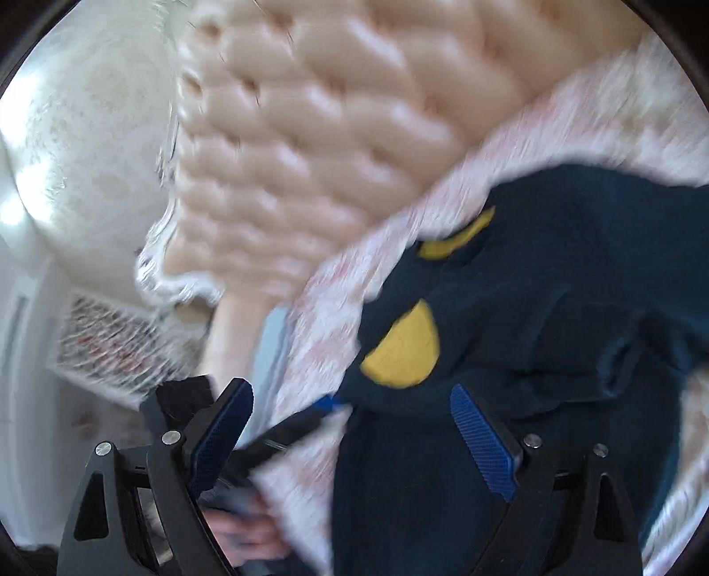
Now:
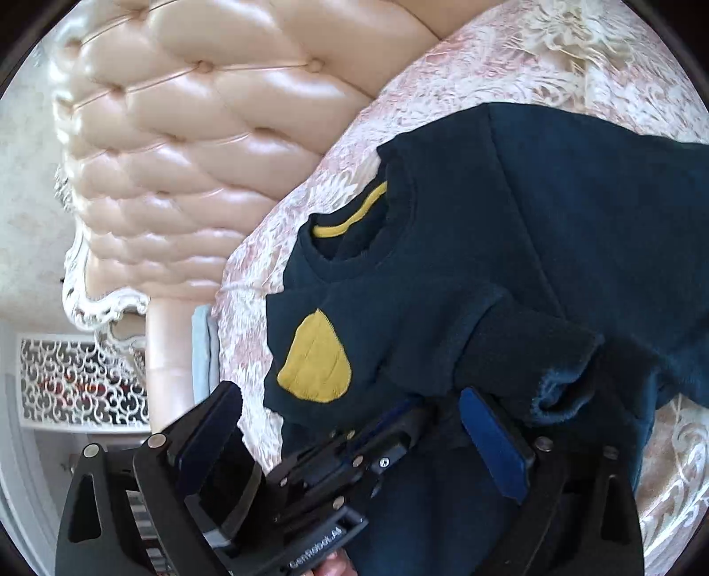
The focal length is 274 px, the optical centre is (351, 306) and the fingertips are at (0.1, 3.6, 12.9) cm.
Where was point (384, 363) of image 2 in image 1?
[467, 351]
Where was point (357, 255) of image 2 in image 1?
[458, 270]
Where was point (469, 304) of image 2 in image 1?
[547, 302]
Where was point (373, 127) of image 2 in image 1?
[477, 166]
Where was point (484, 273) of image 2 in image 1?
[561, 281]
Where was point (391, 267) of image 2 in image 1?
[484, 277]
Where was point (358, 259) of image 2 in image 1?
[458, 272]
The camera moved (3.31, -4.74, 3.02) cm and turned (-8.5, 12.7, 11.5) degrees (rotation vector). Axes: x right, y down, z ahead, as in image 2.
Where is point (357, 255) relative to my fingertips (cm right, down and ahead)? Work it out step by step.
Match in image 1: (458, 270)
Lens distortion: too large to triangulate
Depth by eye ≈ 19.8 cm
Right of the camera = (x - centre x) · depth / focal length = (357 - 351) · 19.8 / 274 = 0.4 cm
Down from the camera = (y - centre y) · depth / focal length = (255 - 306) · 19.8 / 274 = -3.7 cm
Offset = (right, down, depth) - fingertips = (0.4, -3.7, 19.8) - (0.1, 3.6, 12.9) = (0.3, -7.3, 6.9) cm
Between the fingers? no
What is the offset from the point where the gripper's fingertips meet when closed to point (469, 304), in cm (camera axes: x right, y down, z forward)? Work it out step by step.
Match in image 1: (547, 302)
Lens distortion: too large to triangulate
Depth by eye ≈ 11.0 cm
Right of the camera ≈ 5.1 cm
Down from the camera ≈ -0.1 cm
Offset = (right, down, depth) - fingertips = (5.1, -0.1, 11.0) - (0.1, 3.6, 12.9) = (5.0, -3.7, -1.9) cm
Between the fingers? no
